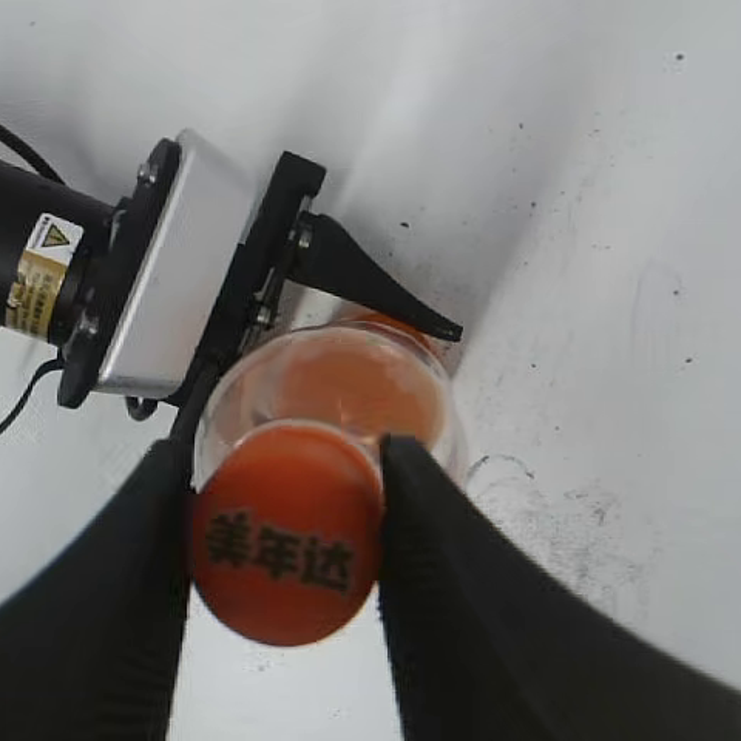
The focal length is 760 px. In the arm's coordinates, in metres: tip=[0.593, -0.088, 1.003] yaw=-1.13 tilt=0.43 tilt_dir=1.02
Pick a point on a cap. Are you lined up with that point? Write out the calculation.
Cap: at (286, 536)
Going straight down, the gripper lands at: (287, 501)
Error right in the image ≈ 0.004 m
Error up in the image ≈ 0.000 m
Image right, in the arm's axes = (cos(yaw), sin(yaw)) = (cos(-1.13), sin(-1.13)) = (0.427, -0.904)
Image up, in the arm's axes = (-sin(yaw), cos(yaw)) = (0.904, 0.427)
Move = error right * image right + error up * image up = 0.004 * (0.427, -0.904) + 0.000 * (0.904, 0.427) = (0.002, -0.004) m
New position = tip + move = (0.593, -0.088) + (0.002, -0.004) = (0.595, -0.092) m
Distance to move = sqrt(0.002^2 + (-0.004)^2) = 0.004 m
Lined up (within 0.02 m)? 0.004 < 0.02, so yes
